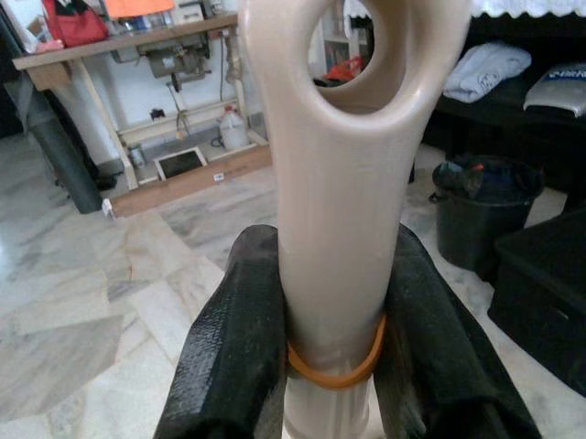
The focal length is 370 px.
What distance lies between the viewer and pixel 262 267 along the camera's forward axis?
0.233 feet

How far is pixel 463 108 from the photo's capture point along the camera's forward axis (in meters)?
1.127

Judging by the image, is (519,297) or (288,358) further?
(519,297)

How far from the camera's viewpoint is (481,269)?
1.064 meters

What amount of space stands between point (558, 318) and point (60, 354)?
1.291 metres

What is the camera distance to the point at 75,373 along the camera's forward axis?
3.338 ft

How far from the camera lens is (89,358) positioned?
1053 mm

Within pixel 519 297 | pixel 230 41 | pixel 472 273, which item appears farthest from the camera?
pixel 230 41

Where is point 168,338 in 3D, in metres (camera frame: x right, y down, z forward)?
(-0.370, 0.347, 1.073)

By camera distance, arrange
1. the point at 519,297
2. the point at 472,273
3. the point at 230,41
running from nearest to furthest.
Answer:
the point at 519,297 < the point at 472,273 < the point at 230,41

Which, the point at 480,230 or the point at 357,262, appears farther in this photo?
the point at 480,230

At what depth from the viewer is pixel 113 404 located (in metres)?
0.932

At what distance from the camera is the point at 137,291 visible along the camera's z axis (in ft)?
4.104

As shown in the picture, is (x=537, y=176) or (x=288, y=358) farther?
(x=537, y=176)

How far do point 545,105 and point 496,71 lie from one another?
217 millimetres

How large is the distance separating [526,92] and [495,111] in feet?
0.268

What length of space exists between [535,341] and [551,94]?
1.991 feet

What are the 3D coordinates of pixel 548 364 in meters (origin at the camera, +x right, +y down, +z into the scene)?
(0.574, 0.331, 0.842)

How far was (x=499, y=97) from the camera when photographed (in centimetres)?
103.8

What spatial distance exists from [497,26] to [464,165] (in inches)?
15.62

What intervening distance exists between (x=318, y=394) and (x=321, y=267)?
33mm

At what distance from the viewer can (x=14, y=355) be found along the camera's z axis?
109.9 cm

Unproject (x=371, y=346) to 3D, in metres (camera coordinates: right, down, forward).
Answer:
(0.014, 0.024, 0.071)
